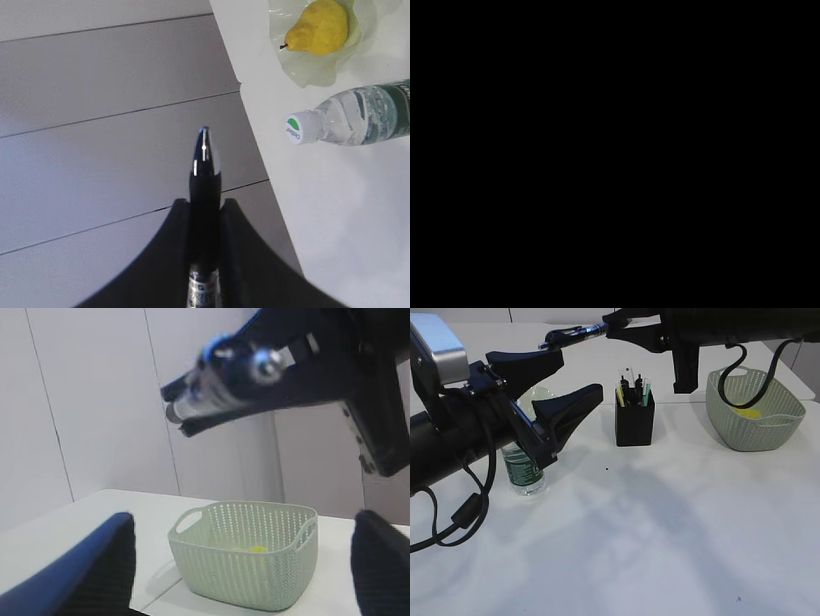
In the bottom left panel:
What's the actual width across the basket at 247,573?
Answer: roughly 21.1 cm
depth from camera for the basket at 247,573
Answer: roughly 51.2 cm
